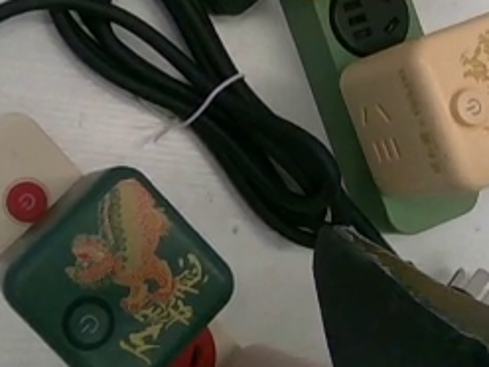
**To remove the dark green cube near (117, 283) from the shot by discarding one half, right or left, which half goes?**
left

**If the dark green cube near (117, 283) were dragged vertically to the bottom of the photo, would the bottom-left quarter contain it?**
yes

